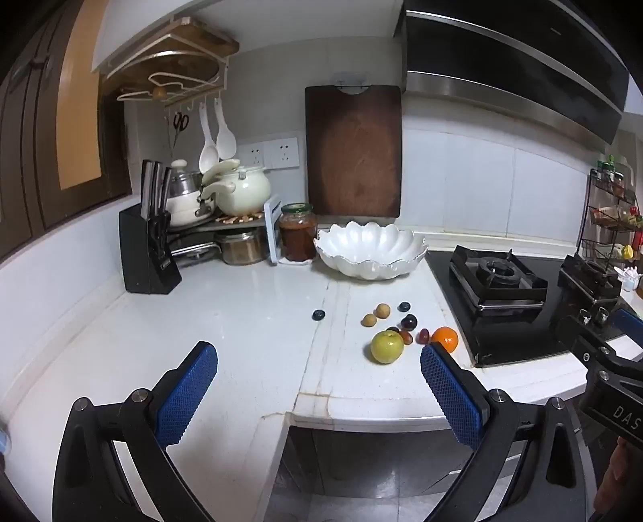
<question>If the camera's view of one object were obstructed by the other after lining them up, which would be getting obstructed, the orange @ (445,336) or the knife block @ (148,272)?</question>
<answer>the knife block</answer>
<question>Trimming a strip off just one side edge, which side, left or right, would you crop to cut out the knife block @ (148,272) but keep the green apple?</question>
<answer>left</answer>
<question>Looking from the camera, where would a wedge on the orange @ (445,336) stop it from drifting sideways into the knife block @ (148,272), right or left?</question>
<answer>left</answer>
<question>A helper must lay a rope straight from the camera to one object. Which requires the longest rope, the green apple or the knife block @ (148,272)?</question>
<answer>the knife block</answer>
